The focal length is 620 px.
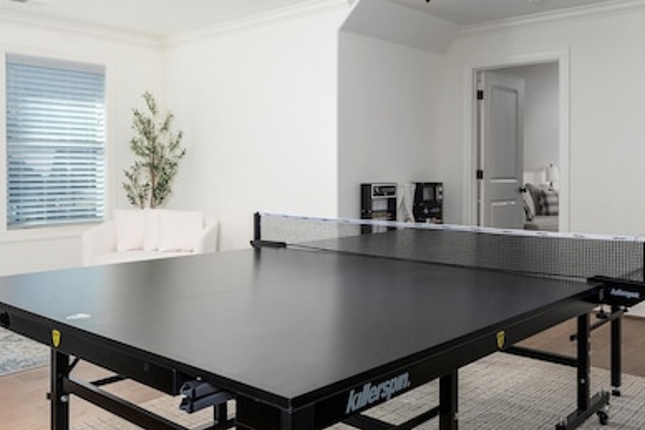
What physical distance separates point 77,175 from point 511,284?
16.0ft

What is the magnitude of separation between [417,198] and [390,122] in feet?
2.39

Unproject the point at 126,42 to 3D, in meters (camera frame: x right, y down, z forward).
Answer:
(-1.88, -1.66, 5.99)

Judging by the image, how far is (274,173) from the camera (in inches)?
209

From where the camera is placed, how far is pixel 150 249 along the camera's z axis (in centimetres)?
521

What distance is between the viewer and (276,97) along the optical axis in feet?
17.2

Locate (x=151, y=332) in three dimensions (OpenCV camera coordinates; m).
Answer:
(-0.39, 0.27, 1.47)

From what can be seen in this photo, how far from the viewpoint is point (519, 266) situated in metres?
2.25

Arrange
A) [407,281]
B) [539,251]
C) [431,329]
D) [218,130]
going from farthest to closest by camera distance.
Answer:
[218,130], [539,251], [407,281], [431,329]

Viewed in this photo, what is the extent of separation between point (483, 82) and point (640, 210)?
6.12 ft

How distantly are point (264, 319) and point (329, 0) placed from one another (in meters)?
3.67

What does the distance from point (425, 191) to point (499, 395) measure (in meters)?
2.60

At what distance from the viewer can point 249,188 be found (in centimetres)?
553

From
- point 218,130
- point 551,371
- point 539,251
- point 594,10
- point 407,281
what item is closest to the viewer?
point 407,281

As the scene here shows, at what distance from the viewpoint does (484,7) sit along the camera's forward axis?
16.1ft

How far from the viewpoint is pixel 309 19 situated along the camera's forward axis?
4.93 metres

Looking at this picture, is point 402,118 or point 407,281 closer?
point 407,281

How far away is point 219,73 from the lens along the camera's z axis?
5.70m

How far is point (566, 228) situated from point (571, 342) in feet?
4.29

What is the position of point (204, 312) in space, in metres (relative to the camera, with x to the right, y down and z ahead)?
(-0.31, 0.25, 1.66)

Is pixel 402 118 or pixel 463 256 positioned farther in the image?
pixel 402 118

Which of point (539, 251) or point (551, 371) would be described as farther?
point (551, 371)

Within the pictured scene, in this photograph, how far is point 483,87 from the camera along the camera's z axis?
18.8ft
